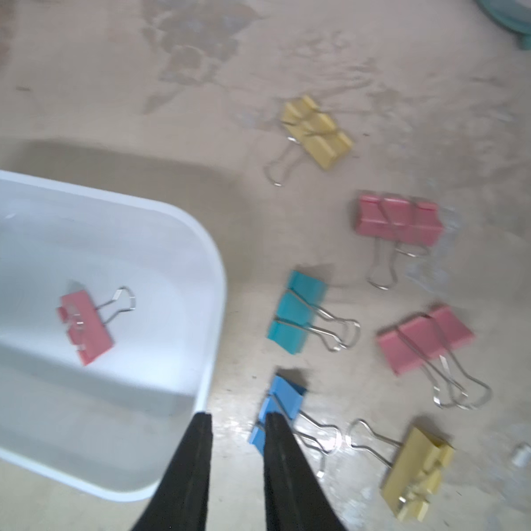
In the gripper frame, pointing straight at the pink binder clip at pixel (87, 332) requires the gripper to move down.
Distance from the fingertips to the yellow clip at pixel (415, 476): 7.0 inches.
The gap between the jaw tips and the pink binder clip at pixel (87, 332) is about 7.7 inches.
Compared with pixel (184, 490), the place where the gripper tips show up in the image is higher.
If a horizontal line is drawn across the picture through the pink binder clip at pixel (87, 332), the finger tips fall below it.
